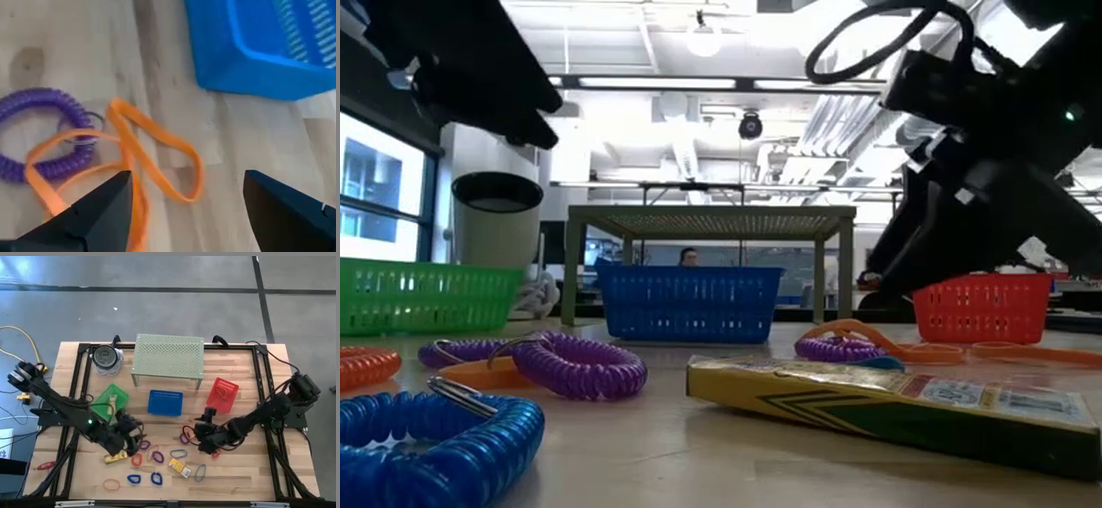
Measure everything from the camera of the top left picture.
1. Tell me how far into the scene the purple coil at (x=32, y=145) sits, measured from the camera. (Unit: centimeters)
13.5 centimeters
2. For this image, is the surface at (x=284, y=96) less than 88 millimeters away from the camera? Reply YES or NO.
NO
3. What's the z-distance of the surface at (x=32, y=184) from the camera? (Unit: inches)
4.8 inches
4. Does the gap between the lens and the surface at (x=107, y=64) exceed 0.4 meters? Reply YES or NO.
NO
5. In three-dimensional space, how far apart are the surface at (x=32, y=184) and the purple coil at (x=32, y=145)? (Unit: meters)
0.022 meters
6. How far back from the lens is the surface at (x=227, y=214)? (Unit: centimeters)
16.6 centimeters
